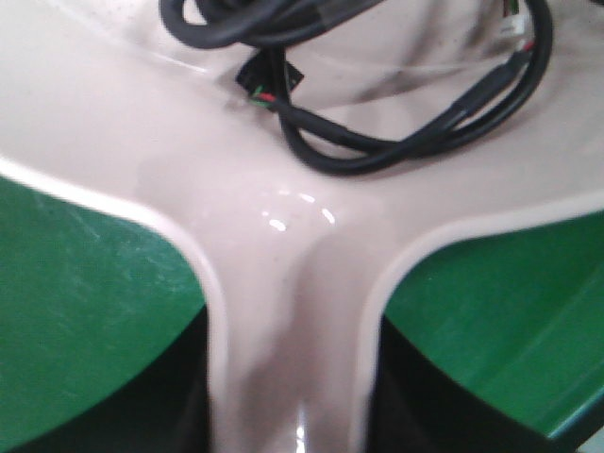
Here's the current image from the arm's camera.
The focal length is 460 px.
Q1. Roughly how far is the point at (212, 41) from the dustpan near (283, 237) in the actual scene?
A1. I get 4.9 centimeters.

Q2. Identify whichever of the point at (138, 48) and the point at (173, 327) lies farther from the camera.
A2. The point at (173, 327) is more distant.

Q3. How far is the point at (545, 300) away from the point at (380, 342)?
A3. Just about 10.2 centimeters.

